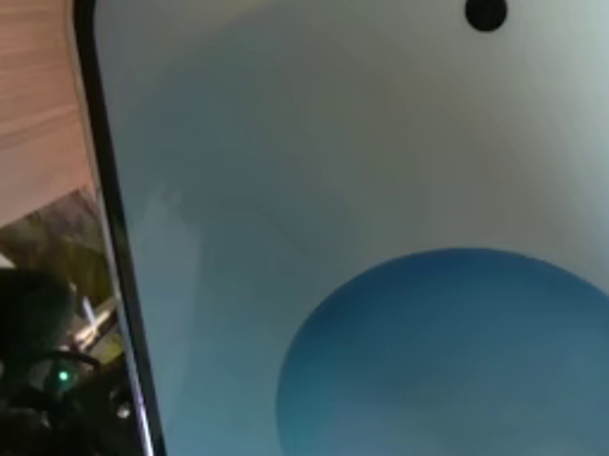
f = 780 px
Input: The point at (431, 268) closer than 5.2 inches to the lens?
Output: yep
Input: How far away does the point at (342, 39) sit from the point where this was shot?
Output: about 2.7 inches
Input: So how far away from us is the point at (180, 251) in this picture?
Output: about 3.1 inches
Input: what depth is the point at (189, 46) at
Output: about 2.9 inches
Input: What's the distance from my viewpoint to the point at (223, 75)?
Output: about 2.9 inches
